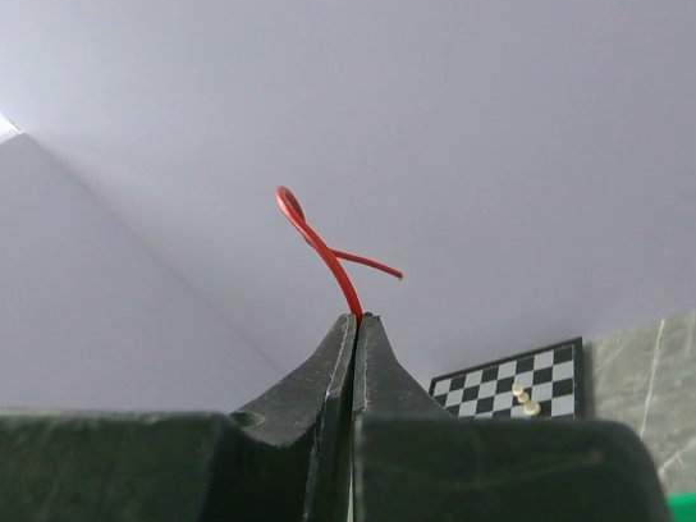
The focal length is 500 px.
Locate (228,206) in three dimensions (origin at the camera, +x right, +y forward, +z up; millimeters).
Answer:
(-222, 952, 101)

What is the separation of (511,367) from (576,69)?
51.4 cm

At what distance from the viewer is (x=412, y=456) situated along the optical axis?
3.2cm

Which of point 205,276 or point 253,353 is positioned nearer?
point 205,276

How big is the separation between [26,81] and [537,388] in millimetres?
1048

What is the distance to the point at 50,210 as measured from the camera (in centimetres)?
98.2

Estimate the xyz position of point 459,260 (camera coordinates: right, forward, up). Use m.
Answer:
(0.190, 0.844, 0.001)

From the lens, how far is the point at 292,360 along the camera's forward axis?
1177 mm

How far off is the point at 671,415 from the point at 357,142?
0.586 metres

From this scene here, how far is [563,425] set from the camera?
0.107ft

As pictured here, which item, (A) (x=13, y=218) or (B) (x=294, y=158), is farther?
(A) (x=13, y=218)

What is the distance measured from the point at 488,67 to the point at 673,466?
1.822ft

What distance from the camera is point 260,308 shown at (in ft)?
3.617

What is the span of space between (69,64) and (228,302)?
0.537 meters

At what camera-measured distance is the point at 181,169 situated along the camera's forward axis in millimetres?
934

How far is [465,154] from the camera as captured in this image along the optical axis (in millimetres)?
728

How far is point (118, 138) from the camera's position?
0.941 meters

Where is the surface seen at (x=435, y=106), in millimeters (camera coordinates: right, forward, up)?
(123, 701, 216)

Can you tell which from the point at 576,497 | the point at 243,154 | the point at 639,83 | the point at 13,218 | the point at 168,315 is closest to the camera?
the point at 576,497

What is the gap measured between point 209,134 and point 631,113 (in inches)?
25.37

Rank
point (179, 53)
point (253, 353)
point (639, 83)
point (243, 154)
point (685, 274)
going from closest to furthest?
1. point (639, 83)
2. point (685, 274)
3. point (179, 53)
4. point (243, 154)
5. point (253, 353)

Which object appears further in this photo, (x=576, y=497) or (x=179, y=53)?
(x=179, y=53)

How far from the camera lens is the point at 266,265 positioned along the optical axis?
3.330 ft
